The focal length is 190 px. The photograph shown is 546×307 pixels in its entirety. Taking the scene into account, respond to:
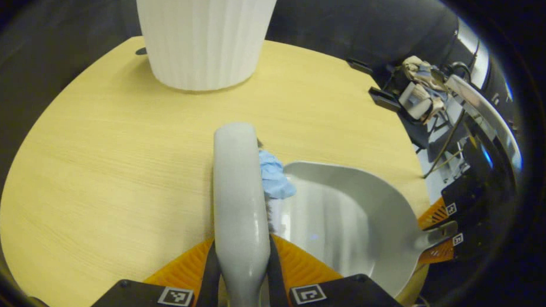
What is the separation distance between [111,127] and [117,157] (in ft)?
0.213

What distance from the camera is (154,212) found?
0.505 ft

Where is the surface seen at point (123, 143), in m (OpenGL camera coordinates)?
(-0.185, 0.015, -0.180)

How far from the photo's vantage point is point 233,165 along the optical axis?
0.142 metres

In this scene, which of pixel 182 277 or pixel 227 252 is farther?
pixel 227 252

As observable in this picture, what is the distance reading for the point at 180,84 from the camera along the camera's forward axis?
0.254 m

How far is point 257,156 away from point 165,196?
11.1 cm

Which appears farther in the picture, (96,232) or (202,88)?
(202,88)

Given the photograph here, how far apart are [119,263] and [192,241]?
3.47 inches

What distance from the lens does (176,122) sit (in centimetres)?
22.2

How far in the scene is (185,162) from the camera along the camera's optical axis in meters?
0.196

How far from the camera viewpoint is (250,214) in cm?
12.4

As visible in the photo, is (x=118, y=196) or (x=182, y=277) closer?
(x=182, y=277)

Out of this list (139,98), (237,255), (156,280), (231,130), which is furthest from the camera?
(139,98)

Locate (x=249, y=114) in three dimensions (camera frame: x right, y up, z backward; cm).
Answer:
(-3.4, 6.4, -26.5)

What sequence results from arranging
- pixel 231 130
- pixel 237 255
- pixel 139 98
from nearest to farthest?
pixel 237 255 → pixel 231 130 → pixel 139 98

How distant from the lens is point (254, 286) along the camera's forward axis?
9.8 cm

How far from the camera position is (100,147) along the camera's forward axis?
165 millimetres

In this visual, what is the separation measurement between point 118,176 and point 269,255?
18.4 cm

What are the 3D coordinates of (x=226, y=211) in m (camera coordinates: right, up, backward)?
(-0.032, -0.047, -0.123)

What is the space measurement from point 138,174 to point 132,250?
3.80 inches

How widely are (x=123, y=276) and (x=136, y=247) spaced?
0.152 feet

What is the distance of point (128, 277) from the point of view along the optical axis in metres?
0.104
